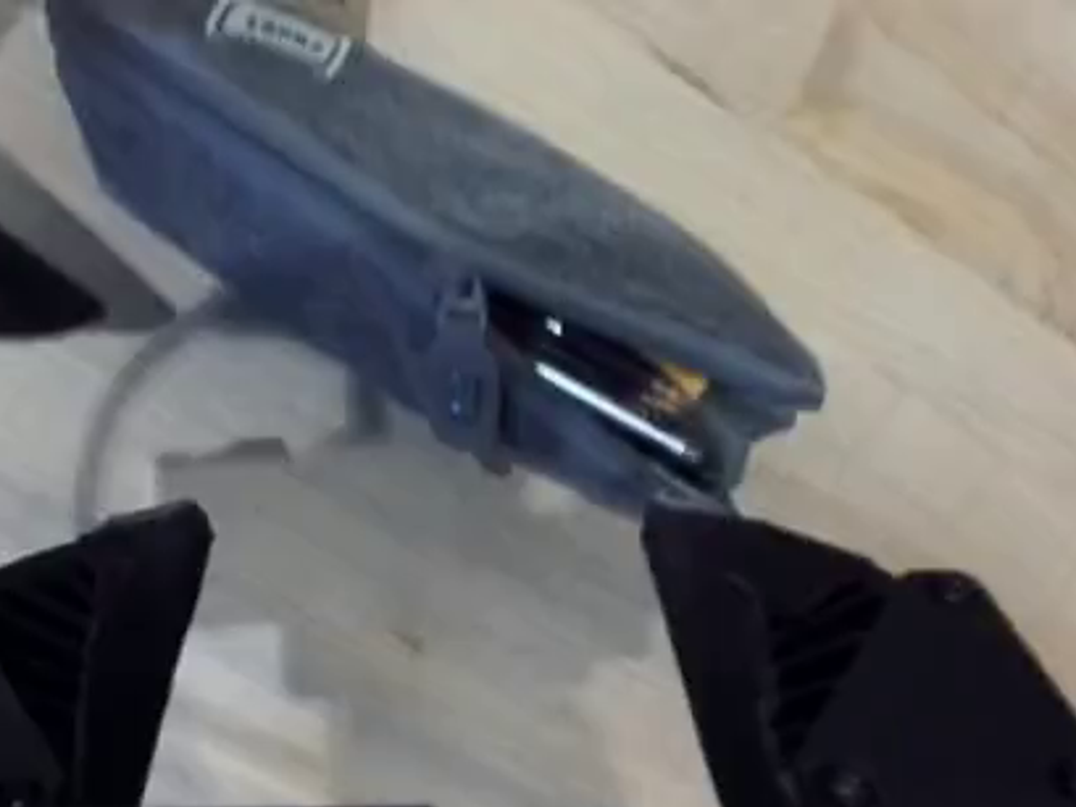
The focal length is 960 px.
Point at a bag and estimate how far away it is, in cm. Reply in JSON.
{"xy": [385, 185], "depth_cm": 22.2}
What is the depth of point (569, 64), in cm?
31.2
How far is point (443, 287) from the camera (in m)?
0.226
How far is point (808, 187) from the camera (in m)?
0.325
